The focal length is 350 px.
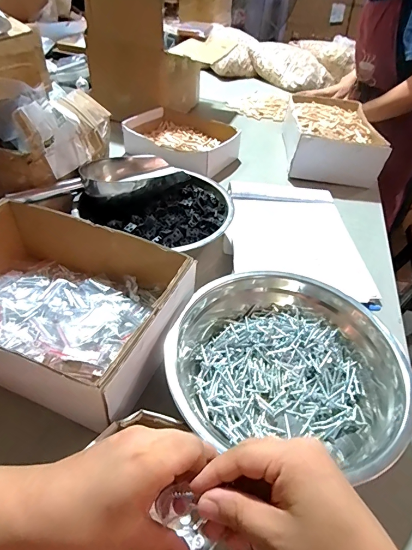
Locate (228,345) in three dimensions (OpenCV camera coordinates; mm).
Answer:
(28, 86, 429)

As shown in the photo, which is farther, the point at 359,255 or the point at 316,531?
the point at 359,255

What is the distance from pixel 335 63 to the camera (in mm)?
1274

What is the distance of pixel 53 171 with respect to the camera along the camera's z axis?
1.703 ft

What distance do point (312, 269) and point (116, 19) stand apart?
0.71m

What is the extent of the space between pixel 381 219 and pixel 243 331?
420mm

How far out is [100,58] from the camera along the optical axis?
0.84m

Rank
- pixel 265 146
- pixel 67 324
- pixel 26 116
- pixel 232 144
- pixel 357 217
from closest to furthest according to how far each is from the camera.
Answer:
1. pixel 67 324
2. pixel 26 116
3. pixel 357 217
4. pixel 232 144
5. pixel 265 146

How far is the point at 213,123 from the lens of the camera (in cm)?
84.3

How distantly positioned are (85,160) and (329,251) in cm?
43.5

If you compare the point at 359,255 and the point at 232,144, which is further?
the point at 232,144

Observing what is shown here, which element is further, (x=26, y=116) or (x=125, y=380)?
(x=26, y=116)

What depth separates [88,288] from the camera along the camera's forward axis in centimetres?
46.0

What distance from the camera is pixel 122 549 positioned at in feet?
0.72

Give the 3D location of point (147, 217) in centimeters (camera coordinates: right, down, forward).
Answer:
(-8.5, -8.3, 50.6)

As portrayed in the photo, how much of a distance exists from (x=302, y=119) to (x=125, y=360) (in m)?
0.69

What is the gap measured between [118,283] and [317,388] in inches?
11.38

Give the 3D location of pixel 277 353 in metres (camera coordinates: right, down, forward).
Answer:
(0.086, 0.094, 0.421)

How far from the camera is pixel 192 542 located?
29.9 centimetres

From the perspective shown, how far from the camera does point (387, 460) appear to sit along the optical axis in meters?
0.30

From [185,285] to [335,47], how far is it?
4.266 ft

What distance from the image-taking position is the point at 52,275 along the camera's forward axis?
0.50 meters

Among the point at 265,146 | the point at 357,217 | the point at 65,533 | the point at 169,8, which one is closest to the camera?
the point at 65,533
